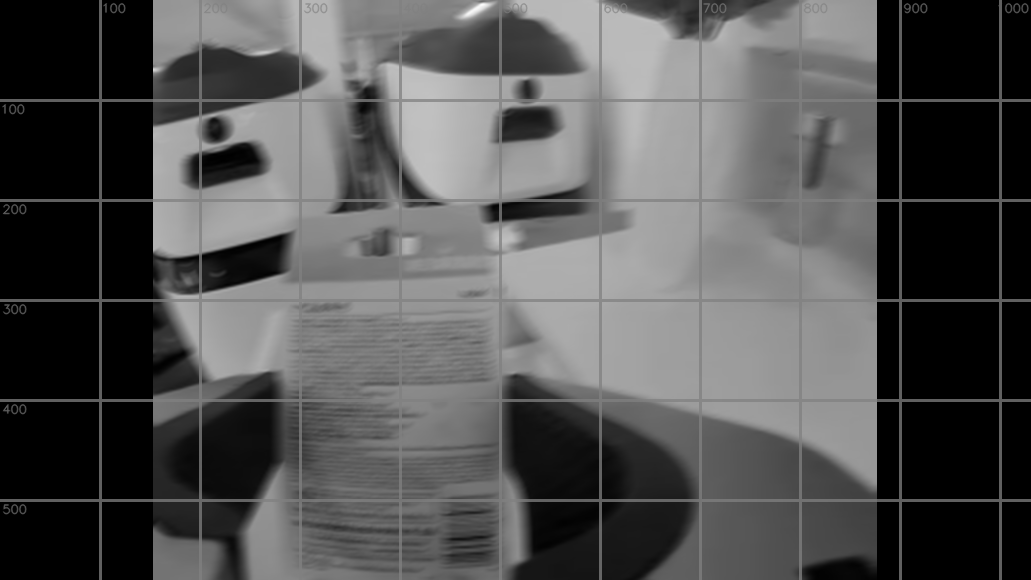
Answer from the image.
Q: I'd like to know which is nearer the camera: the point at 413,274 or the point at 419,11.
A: the point at 413,274
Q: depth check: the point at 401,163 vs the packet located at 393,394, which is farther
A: the point at 401,163
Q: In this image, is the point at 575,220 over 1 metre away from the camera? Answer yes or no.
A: no
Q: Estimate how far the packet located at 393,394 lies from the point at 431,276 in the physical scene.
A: 0.035 metres
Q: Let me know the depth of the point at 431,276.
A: 0.087 metres
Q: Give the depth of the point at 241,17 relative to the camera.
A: 1.644 metres
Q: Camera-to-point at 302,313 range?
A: 0.076 metres
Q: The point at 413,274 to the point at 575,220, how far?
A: 0.550 metres
